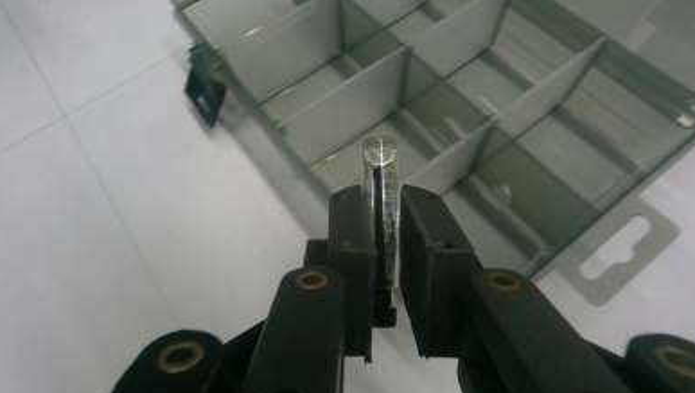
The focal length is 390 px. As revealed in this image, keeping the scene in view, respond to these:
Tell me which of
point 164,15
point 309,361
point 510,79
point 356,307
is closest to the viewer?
point 309,361

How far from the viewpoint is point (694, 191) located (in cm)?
17.1

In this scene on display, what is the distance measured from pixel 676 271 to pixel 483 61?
0.13m

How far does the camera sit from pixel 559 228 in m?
0.15

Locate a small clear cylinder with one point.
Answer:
(379, 178)

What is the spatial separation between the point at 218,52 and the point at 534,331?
158 mm

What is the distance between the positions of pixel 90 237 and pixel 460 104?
174 millimetres

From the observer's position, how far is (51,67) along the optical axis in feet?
0.74

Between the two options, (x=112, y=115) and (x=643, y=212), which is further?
(x=112, y=115)

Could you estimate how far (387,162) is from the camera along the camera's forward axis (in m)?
0.09

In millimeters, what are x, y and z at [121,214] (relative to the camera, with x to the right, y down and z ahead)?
(-107, 9, 183)

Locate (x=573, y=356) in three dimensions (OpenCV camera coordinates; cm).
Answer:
(3.0, 2.2, 5.2)

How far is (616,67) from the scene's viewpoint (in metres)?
0.16

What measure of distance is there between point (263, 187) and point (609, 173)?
15.9 cm

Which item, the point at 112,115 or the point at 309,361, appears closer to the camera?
the point at 309,361

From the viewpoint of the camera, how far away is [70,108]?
212mm

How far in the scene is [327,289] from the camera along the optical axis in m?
0.07

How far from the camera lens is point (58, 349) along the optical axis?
0.16 meters
